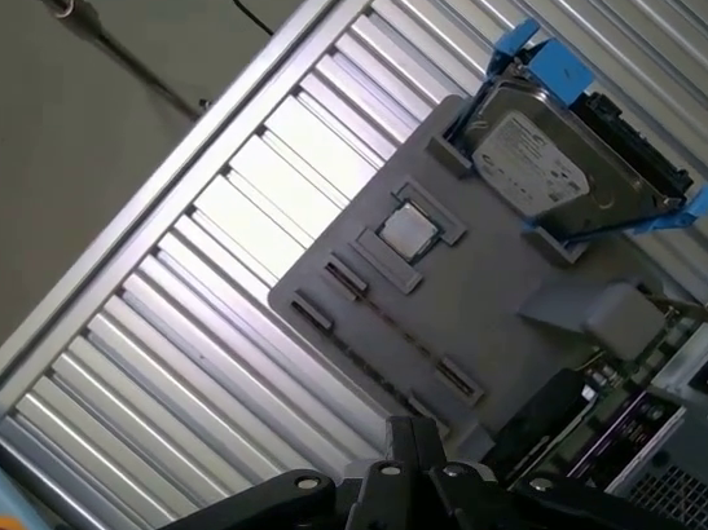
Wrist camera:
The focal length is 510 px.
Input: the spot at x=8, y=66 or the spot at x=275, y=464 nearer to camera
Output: the spot at x=275, y=464
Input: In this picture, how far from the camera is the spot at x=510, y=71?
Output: about 23.2 cm
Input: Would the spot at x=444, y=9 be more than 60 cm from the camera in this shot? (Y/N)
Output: N
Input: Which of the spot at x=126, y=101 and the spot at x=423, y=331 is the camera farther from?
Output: the spot at x=126, y=101
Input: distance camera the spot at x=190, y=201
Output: about 38.1 cm
